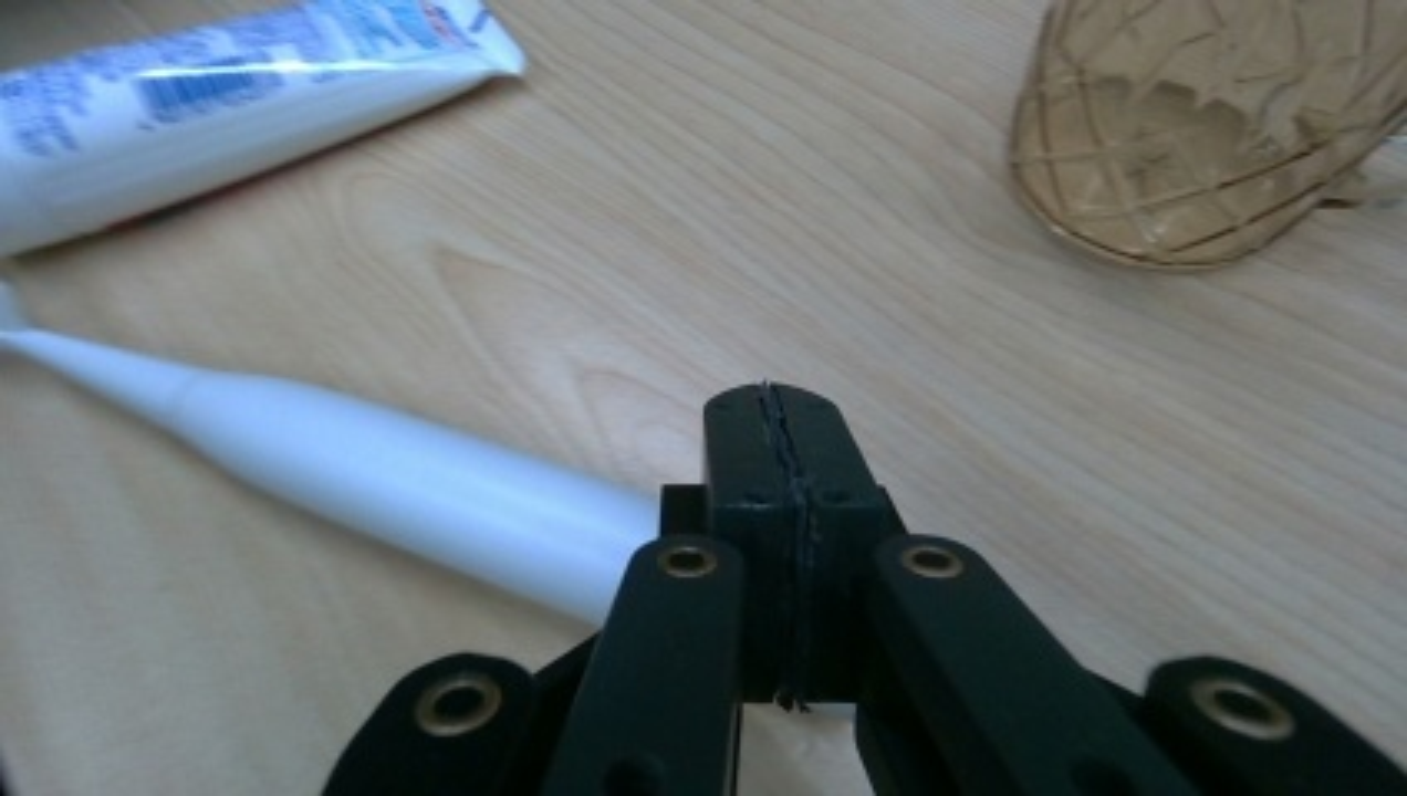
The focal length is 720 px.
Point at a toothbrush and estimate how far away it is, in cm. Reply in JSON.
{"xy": [539, 529], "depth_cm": 11.3}
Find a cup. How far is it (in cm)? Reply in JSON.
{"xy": [1209, 107], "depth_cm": 13.5}
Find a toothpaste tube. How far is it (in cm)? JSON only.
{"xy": [147, 121], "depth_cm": 18.0}
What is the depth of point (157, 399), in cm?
16.2
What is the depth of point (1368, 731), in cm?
12.1
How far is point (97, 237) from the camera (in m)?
0.200
